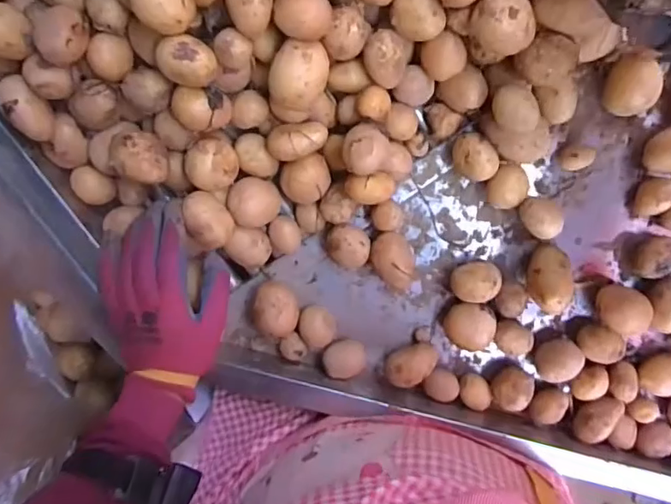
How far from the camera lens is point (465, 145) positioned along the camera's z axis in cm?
46.3

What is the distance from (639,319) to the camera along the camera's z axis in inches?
18.90

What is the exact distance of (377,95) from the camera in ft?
1.457

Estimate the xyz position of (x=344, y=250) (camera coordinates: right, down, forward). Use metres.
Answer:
(0.008, -0.002, 0.482)

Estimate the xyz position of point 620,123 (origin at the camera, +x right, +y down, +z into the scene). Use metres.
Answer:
(0.267, -0.120, 0.488)

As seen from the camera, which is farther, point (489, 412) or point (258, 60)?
point (489, 412)

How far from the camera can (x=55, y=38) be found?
16.29 inches

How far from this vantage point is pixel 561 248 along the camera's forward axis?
0.510m

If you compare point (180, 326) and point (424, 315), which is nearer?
point (180, 326)

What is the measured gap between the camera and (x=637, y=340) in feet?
1.706

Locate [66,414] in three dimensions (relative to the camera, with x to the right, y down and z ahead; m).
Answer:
(-0.352, 0.213, 0.687)

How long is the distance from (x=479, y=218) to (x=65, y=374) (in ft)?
1.946

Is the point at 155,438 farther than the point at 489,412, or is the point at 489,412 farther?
the point at 489,412

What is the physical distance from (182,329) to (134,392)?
6.6 centimetres

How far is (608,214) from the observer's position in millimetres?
503

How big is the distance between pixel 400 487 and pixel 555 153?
1.124 ft

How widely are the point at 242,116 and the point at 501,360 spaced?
34.7 centimetres

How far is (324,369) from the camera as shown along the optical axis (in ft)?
1.693

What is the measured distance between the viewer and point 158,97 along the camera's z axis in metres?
0.445

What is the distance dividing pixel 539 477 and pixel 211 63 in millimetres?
441

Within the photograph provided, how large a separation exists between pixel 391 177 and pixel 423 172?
0.150 ft
